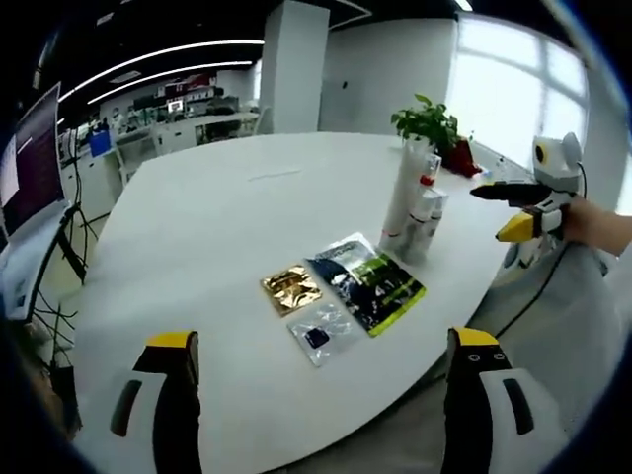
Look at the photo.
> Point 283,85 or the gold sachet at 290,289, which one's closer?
It's the gold sachet at 290,289.
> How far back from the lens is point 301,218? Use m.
Maybe 0.405m.
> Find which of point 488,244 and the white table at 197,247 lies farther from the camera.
Probably point 488,244.
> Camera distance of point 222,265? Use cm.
29.0cm.
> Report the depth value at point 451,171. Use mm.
Maybe 887mm.
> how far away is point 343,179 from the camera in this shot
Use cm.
Looks like 58.5cm.
